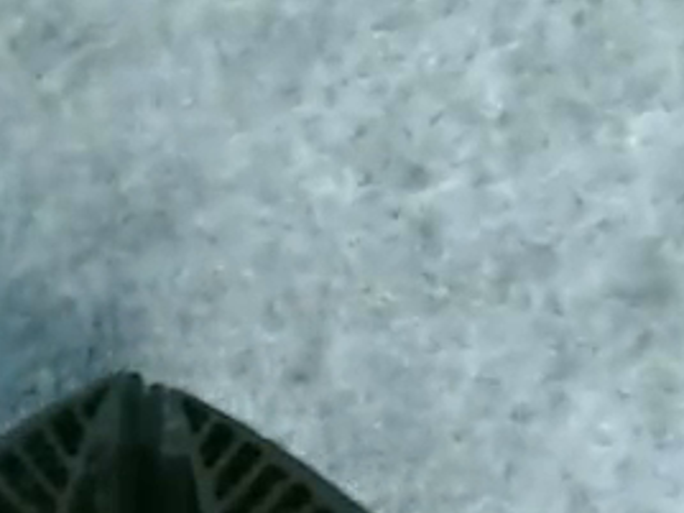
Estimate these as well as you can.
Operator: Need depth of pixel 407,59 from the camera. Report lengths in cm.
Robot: It's about 14.4 centimeters away.
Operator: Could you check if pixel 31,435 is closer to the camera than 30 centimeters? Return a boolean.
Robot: True
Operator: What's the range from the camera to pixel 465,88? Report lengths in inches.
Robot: That's 5.7 inches.
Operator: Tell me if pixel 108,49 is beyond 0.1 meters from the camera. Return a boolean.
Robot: True
